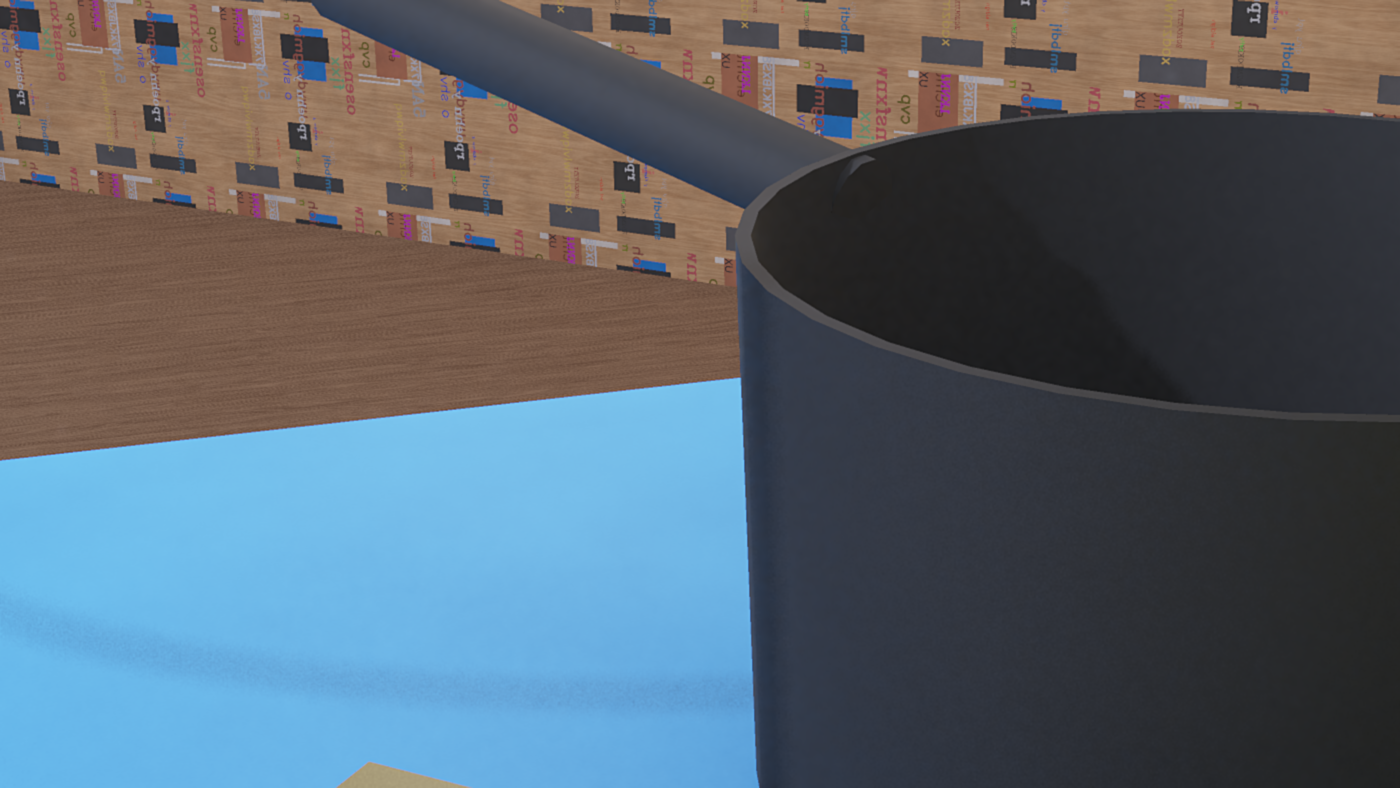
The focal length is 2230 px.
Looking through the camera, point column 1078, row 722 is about 36 centimeters away.
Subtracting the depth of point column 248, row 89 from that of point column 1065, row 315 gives -293 centimeters.
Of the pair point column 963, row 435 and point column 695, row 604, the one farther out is point column 695, row 604.
